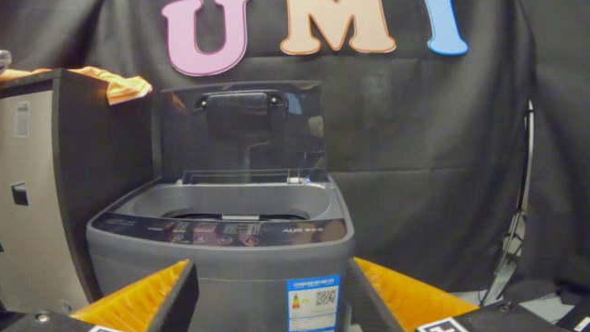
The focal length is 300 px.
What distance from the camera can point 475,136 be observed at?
3.032 ft

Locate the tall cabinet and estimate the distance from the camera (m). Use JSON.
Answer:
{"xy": [47, 185], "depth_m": 0.354}

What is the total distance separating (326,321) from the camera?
1.413 ft

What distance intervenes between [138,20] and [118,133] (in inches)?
23.18

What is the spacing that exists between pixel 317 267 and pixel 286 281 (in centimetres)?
4.9

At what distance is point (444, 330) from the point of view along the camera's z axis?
7.2cm

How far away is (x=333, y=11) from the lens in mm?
801

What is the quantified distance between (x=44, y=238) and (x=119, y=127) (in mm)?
302

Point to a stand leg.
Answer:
(515,240)

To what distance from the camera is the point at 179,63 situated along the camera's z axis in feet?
2.76

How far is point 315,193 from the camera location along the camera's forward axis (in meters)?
0.64

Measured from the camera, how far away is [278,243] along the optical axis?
1.352ft

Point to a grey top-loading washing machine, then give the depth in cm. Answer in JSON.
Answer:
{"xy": [230, 277], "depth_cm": 39.0}

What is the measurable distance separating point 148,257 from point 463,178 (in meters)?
1.00

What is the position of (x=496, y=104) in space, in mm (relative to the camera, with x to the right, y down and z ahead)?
(764, -244, 922)

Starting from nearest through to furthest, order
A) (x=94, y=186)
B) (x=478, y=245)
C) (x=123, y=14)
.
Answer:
(x=94, y=186), (x=123, y=14), (x=478, y=245)

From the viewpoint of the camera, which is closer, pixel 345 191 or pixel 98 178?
pixel 98 178

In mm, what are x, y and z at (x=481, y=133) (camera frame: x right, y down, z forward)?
(671, -118, 926)

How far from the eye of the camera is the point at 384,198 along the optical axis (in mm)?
953

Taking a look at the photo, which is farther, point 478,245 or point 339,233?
point 478,245
